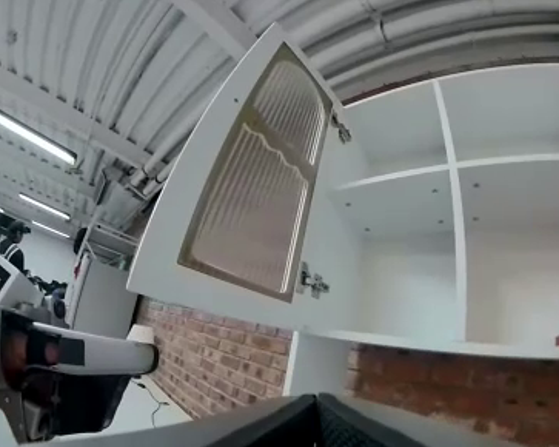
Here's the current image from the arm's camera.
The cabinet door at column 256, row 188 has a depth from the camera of 39.1 centimetres.
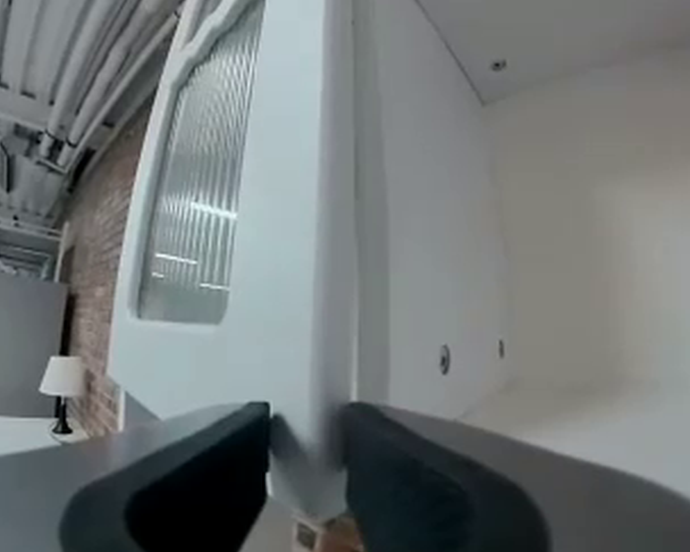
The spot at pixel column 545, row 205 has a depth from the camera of 31.3 centimetres.
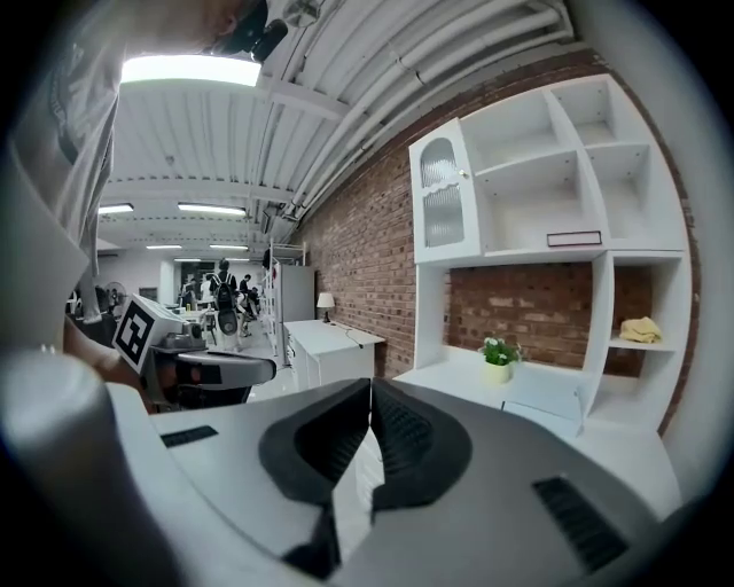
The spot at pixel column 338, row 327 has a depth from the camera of 179.8 centimetres.
